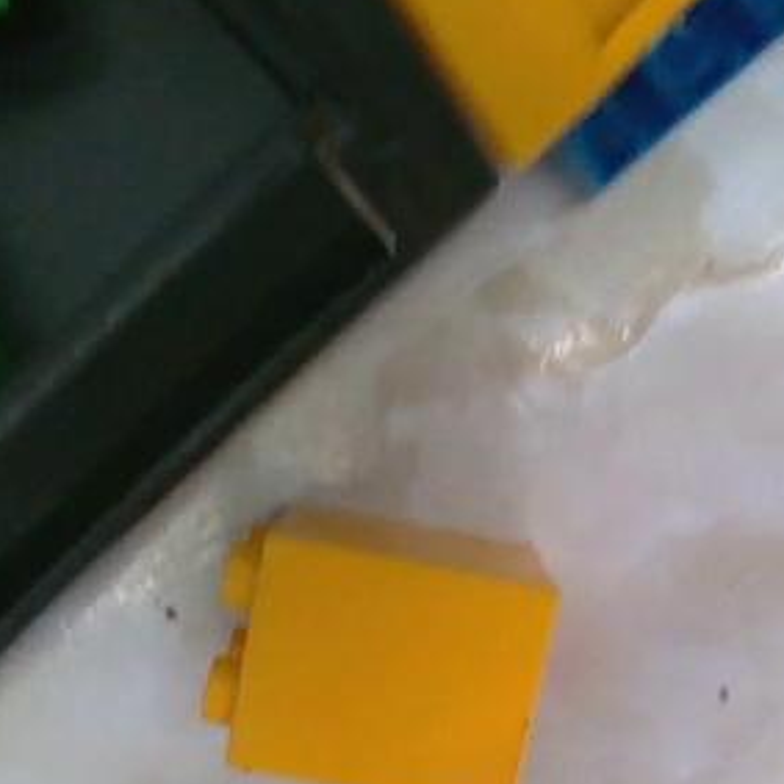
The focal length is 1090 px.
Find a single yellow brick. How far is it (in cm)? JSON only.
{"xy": [394, 657], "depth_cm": 14.0}
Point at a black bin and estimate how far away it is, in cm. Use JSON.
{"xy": [117, 164], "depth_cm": 15.9}
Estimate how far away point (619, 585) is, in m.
0.17
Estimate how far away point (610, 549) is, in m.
0.17
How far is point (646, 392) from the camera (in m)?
0.17
